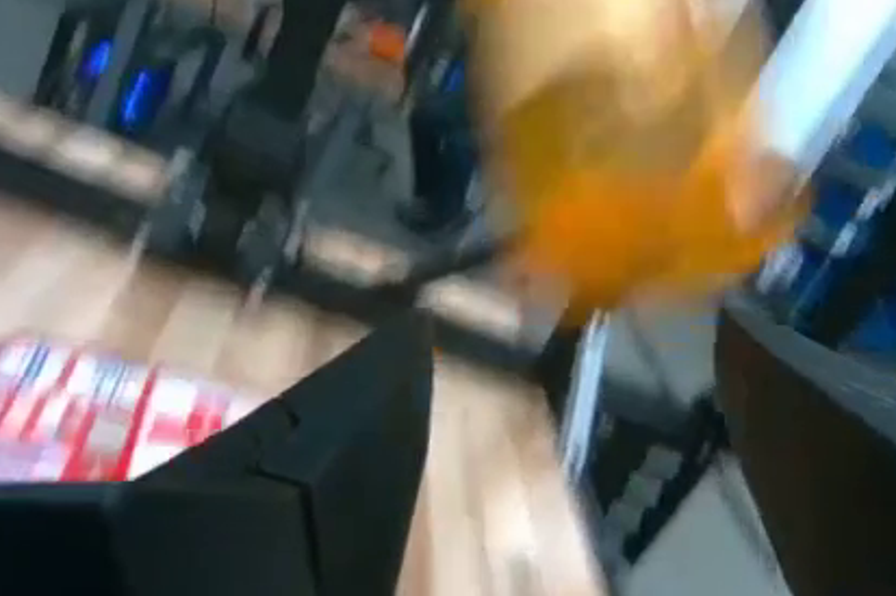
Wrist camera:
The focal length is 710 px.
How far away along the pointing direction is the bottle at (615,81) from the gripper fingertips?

0.4 inches.

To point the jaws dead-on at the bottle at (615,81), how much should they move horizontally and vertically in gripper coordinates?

Right: 0.2 inches, up: 1.5 inches.

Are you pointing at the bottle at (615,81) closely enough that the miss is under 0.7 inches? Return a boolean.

False

